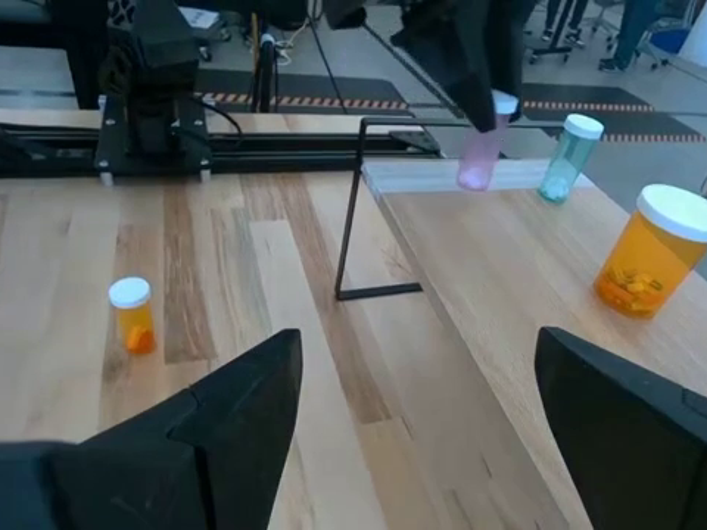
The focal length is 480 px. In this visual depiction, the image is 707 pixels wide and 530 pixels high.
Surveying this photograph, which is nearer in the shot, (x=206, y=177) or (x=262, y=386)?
(x=262, y=386)

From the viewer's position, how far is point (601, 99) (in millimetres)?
3898

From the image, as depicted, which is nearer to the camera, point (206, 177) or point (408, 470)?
point (408, 470)

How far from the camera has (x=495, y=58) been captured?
28.6cm

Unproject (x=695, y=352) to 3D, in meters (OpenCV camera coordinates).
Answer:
(0.180, 0.046, 0.240)

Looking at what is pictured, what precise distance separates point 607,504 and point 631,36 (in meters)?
5.71

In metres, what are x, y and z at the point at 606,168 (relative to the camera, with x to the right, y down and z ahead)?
(1.554, -0.593, 2.852)

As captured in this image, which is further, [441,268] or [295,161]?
[295,161]

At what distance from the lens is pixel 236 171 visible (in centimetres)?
64.4

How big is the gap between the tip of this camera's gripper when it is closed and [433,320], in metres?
0.37

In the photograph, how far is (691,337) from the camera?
0.803ft

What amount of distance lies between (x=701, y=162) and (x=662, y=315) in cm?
371.8

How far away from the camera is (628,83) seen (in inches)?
172.74

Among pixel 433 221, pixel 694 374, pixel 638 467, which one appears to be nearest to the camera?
pixel 638 467

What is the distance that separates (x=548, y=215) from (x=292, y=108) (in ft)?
9.00

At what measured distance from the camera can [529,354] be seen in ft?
0.79

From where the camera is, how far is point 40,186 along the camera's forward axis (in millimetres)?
568

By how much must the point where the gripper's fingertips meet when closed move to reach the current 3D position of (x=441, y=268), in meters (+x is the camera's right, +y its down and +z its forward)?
(0.036, -0.017, 0.178)

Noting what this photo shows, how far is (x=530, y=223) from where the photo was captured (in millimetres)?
340

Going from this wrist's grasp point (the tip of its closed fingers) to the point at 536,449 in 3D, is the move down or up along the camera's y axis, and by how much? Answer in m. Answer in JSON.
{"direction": "down", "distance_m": 0.058}

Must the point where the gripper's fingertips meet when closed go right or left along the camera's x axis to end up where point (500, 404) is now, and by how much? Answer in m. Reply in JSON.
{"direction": "right", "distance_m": 0.050}

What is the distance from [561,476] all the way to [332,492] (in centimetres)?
18.1

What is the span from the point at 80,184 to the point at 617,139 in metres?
3.57

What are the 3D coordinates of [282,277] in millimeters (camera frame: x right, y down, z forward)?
(-72, 13, 494)

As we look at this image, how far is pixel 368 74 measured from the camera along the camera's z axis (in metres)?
3.56

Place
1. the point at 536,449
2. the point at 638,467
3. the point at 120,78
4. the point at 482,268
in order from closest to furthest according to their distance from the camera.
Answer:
the point at 638,467 → the point at 536,449 → the point at 482,268 → the point at 120,78

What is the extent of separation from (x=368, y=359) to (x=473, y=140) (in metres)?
0.21
